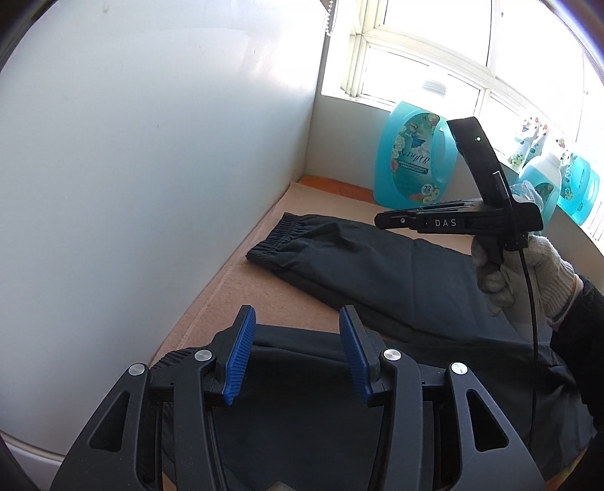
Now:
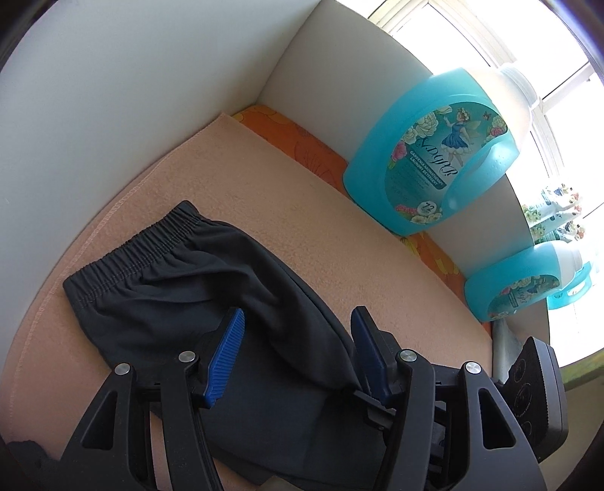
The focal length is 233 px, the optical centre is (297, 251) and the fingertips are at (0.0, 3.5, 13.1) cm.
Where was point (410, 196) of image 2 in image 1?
[414, 187]
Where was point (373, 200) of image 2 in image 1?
[396, 200]
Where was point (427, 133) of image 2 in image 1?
[402, 147]
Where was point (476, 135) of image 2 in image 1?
[425, 131]
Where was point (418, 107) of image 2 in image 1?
[392, 135]
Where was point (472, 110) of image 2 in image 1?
[415, 120]
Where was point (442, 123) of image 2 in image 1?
[406, 137]
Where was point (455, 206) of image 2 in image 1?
[443, 179]
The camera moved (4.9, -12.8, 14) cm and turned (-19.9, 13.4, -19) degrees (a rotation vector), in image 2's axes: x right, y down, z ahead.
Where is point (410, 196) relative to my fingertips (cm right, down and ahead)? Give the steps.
In image 1: (414, 187)
Lens distortion: noticeable, but triangulation still works here
Corrected for the turn = (414, 187) rotated by (19.9, -13.4, 19) degrees = (391, 138)
Disparity in y = 138 - 196 = -58 px
Pixels from centre = 138 - 251 = -113 px
Depth = (focal length * move down - pixels from centre * move ahead) / disparity = (233 * (-12.8) - (-113) * 14) / (-58) = (-2982.4 - (-1582)) / (-58) = -1400.4 / (-58) = 24.1 cm
Right of the camera ~ 13.1 cm
Down from the camera ~ -6.3 cm
Offset = (right, down, depth) - fingertips = (13.1, -6.3, 24.1) - (0.0, 3.5, 13.1) = (13.1, -9.8, 11.0) cm
If I closed now, would that point be between the fingertips? no
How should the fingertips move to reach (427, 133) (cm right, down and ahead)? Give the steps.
In image 1: (402, 147)
Lens distortion: too large to triangulate
Depth ~ 18.8 cm
Right of the camera ~ 13.2 cm
Down from the camera ~ -11.9 cm
Offset = (right, down, depth) - fingertips = (13.2, -11.9, 18.8) - (0.0, 3.5, 13.1) = (13.2, -15.4, 5.7) cm
If I closed now, would that point be between the fingertips? no
